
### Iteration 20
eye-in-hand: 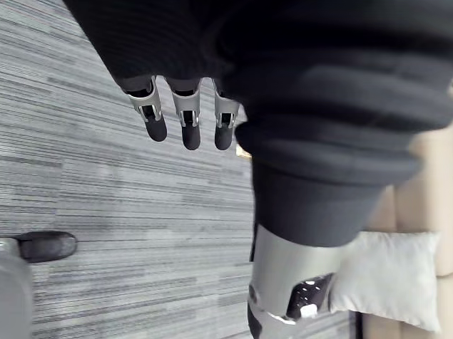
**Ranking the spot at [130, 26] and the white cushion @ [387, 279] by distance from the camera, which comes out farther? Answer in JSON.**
{"result": "white cushion @ [387, 279]"}

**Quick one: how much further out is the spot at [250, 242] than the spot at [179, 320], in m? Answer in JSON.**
{"result_m": 0.153}

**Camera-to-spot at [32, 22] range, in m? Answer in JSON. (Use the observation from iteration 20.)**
{"result_m": 0.548}


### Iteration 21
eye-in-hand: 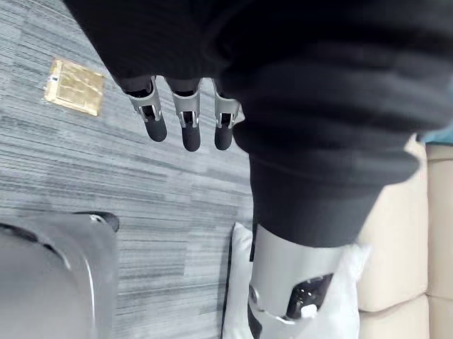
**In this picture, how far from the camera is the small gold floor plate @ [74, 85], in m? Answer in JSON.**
{"result_m": 0.520}


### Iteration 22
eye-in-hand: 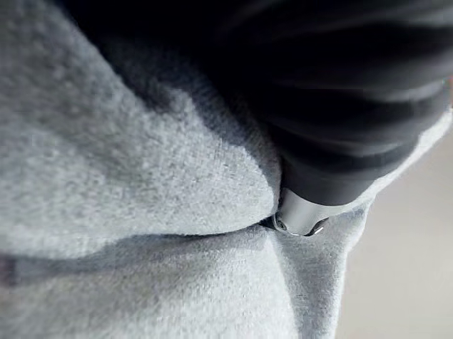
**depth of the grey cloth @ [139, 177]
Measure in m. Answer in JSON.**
{"result_m": 0.069}

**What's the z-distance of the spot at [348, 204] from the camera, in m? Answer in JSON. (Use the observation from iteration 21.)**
{"result_m": 0.070}

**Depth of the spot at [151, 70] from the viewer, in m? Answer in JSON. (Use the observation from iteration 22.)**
{"result_m": 0.063}

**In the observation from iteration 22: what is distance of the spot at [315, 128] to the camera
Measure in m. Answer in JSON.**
{"result_m": 0.073}

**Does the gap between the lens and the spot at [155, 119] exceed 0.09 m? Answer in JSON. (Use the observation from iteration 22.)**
{"result": false}

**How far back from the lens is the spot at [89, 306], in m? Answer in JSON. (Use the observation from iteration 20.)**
{"result_m": 0.529}

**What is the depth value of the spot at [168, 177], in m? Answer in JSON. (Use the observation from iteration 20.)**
{"result_m": 0.660}

